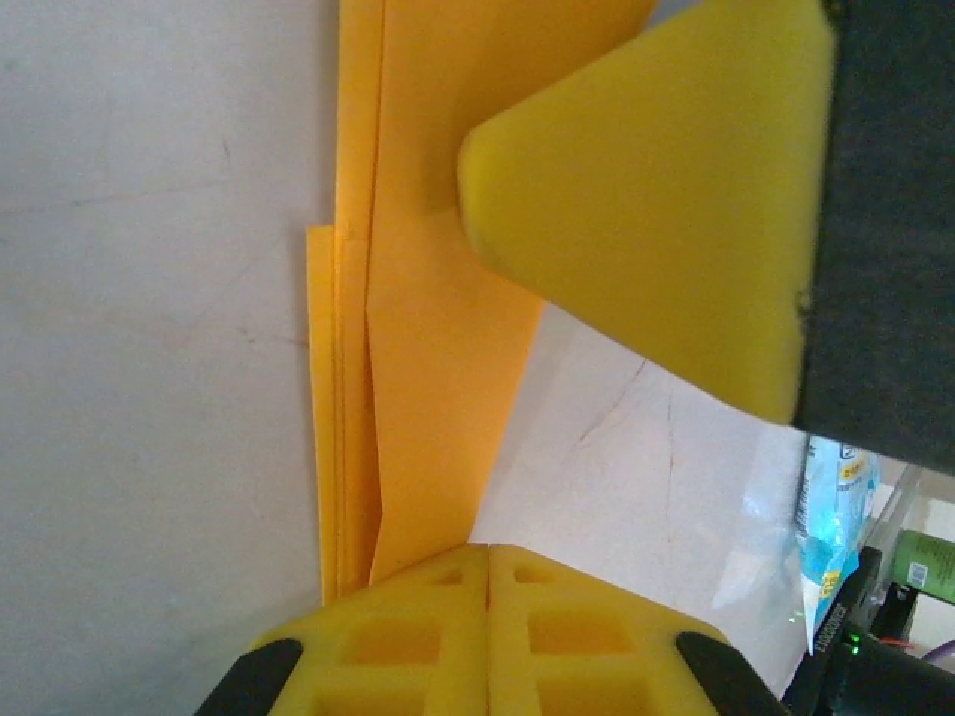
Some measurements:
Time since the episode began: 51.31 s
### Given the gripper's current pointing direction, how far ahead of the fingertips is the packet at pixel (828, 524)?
About 10.8 centimetres along the axis.

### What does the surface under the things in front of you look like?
It is a pale, whitish-grey surface with some scratches and faint marks on it.

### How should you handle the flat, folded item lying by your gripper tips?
Grip it gently by an edge and lift slowly, so that it doesn't crease or tear.

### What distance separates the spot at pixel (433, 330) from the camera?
Roughly 7.8 centimetres.

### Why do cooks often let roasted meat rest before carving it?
Resting helps the meat hold on to its juices, so less runs out when it is cut.

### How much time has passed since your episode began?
51.31 seconds have passed since the episode began.

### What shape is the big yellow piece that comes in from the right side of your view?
It is a wedge that tapers to a blunt, rounded tip.

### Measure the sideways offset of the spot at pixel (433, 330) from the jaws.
My estimate is 0.8 centimetres left.

